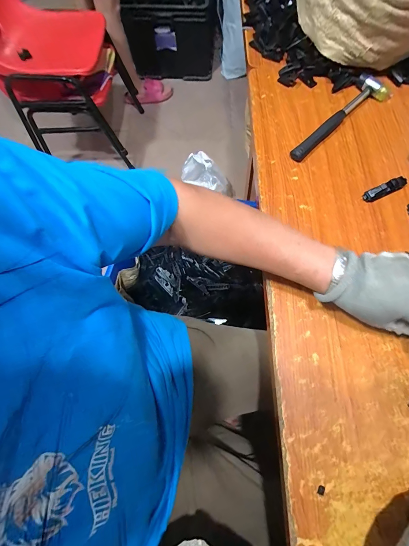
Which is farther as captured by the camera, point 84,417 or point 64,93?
point 64,93

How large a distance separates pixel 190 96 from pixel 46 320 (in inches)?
60.84

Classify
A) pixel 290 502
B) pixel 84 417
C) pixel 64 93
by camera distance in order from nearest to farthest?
pixel 84 417, pixel 290 502, pixel 64 93

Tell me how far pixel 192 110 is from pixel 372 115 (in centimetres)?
111.6

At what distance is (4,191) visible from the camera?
0.558ft

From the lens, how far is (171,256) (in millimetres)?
852

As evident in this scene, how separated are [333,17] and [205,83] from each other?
1.148 metres

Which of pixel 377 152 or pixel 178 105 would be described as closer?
pixel 377 152

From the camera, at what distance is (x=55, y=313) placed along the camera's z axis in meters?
0.217

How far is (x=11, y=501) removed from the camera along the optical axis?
0.657 ft

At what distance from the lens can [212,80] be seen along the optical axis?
144.8 centimetres

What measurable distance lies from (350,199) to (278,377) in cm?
30.4

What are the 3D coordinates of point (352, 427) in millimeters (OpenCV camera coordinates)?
(177, 184, 317)

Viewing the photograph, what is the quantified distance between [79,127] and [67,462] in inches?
45.07

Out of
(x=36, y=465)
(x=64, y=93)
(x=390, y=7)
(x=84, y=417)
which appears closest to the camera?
(x=36, y=465)

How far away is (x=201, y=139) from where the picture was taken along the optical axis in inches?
53.89

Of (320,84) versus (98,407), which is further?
(320,84)

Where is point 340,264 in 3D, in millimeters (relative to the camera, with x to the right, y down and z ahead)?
(160, -10, 311)

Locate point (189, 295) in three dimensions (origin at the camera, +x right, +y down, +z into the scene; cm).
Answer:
(-4.0, 6.2, 78.0)

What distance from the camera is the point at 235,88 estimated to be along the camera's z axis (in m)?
1.320

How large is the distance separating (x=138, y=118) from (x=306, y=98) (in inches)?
41.78

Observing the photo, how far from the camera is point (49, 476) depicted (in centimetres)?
22.4

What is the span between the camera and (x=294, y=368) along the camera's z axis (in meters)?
0.344
